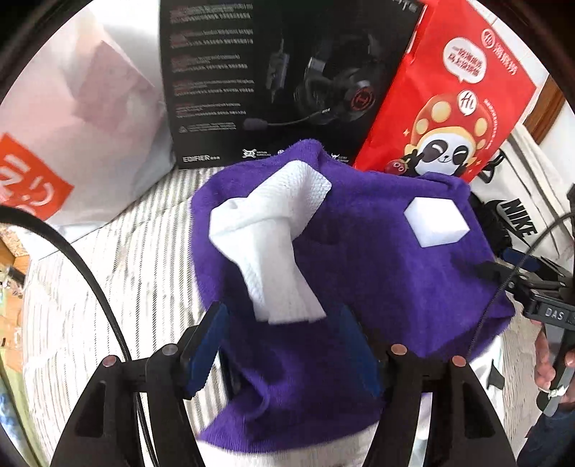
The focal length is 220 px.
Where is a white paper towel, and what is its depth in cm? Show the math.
Position in the image: (272, 244)
Endpoints: (265, 321), (271, 175)
Apparent size = sqrt((271 - 265)**2 + (321 - 175)**2) = 146 px
True size ~ 9.6 cm
Distance = focal length * true size / apparent size = 220 * 9.6 / 146 = 14.5 cm
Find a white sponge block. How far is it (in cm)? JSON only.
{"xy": [437, 222], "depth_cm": 19.7}
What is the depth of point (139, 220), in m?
0.184
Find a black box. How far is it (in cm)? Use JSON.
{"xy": [258, 72], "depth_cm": 13.8}
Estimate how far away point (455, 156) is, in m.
0.213
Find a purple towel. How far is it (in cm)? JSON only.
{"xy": [377, 273], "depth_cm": 19.1}
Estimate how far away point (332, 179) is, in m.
0.196
